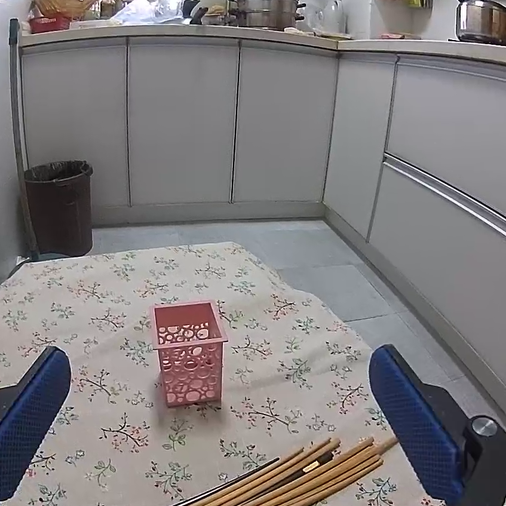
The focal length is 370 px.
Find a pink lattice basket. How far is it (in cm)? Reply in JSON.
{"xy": [187, 330], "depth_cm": 44.3}
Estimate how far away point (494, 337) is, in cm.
66.5
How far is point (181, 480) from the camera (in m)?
0.321
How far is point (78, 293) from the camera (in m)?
0.588
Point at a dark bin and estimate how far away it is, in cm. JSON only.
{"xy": [58, 187], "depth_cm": 105.8}
